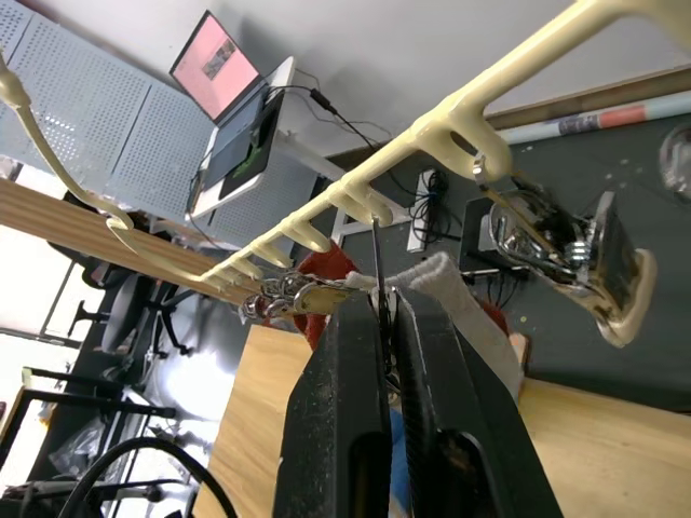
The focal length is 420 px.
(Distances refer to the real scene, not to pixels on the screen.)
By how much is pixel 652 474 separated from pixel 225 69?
4.128ft

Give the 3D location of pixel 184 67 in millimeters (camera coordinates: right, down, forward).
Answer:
(-491, -574, 1272)

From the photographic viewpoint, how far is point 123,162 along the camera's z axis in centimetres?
150.8

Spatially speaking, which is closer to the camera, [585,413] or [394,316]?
[394,316]

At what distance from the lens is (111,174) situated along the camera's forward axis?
1.49 m

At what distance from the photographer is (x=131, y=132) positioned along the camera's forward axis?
1515mm

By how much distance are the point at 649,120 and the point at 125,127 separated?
5.225 feet

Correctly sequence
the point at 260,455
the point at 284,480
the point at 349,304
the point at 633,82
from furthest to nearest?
the point at 633,82
the point at 260,455
the point at 349,304
the point at 284,480

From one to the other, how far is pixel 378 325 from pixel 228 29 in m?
1.35

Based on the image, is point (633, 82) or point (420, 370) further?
point (633, 82)

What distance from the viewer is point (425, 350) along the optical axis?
7.3 centimetres

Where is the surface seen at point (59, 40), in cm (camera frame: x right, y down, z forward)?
(-94.9, -71.7, 138.4)

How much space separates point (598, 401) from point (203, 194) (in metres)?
1.22

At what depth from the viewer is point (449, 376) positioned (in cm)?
6.8

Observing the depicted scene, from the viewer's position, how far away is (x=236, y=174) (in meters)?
1.13

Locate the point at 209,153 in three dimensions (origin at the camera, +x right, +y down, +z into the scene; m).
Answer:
(-0.454, -0.343, 1.408)

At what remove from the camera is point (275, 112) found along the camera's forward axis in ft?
3.42

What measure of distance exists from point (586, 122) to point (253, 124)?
0.85 m

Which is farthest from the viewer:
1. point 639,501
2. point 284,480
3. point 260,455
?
point 260,455

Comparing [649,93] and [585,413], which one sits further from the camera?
[649,93]

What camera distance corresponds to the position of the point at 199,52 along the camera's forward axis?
1.19 metres

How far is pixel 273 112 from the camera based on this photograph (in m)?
1.04

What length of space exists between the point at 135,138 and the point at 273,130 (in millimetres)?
782
